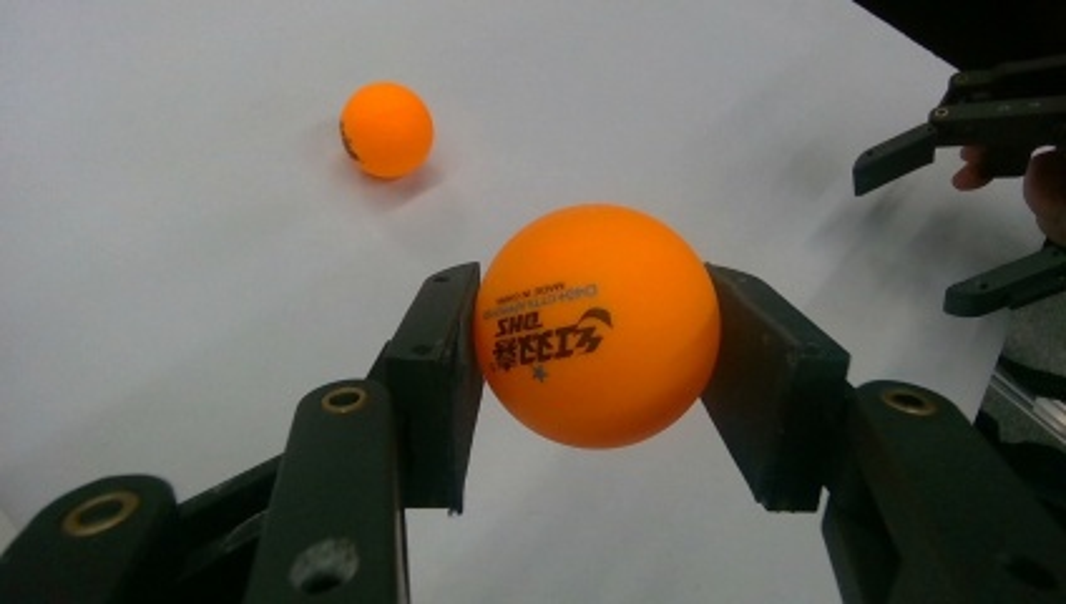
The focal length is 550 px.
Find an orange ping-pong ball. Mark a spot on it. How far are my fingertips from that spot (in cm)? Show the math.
Where the fingertips would meet: pixel (581, 312), depth ≈ 11.2 cm
Orange ping-pong ball: pixel (597, 323), depth ≈ 8.2 cm
Forward = object depth - fingertip depth = 8.2 - 11.2 = -3.0 cm
Right of the fingertips ≈ 0.0 cm
Down from the fingertips ≈ 0.1 cm
Total distance = √(forward² + right² + down²) = √((-3.0)² + 0.0² + 0.1²) = 3.0 cm
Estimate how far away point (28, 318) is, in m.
0.191
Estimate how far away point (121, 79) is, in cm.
24.8
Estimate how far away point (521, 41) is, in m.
0.322
